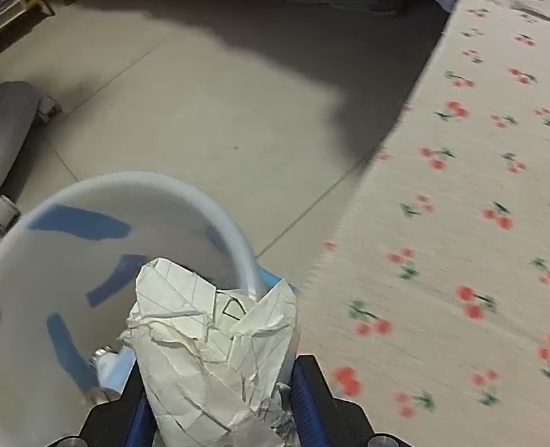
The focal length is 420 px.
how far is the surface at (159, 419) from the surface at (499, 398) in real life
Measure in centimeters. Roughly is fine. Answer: 13 centimeters
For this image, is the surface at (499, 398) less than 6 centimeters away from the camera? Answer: no
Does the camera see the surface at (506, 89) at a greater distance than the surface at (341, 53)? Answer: no
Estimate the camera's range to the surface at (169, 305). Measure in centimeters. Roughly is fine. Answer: 10 centimeters
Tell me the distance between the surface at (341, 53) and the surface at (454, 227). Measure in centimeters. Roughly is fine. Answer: 65 centimeters
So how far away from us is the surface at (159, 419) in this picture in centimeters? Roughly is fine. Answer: 9 centimeters
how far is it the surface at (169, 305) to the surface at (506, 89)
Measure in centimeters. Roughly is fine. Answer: 23 centimeters
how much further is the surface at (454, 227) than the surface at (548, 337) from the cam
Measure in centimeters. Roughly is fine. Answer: 3 centimeters
